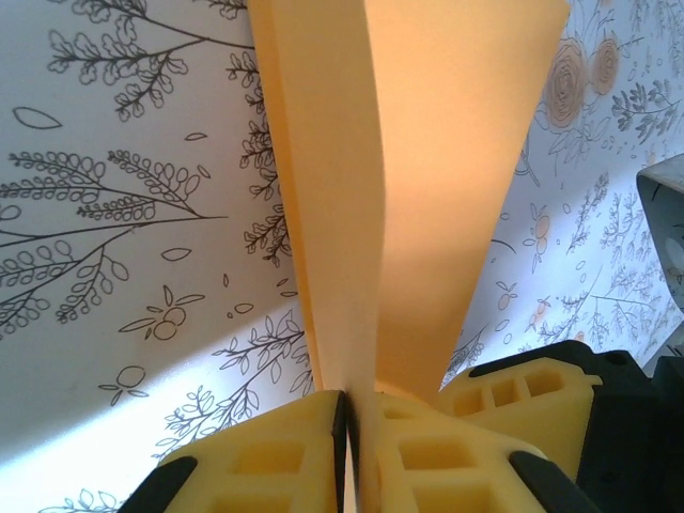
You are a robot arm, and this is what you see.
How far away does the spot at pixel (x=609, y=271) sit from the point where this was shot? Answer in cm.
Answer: 27.2 centimeters
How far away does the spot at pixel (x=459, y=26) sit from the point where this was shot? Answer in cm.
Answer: 8.9 centimeters
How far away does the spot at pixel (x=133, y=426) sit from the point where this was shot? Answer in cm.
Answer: 10.0 centimeters
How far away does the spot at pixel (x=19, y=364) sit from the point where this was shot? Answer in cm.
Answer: 8.3 centimeters
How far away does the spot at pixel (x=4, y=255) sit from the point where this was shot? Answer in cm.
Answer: 7.8 centimeters
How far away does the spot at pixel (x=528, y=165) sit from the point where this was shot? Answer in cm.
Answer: 18.3 centimeters
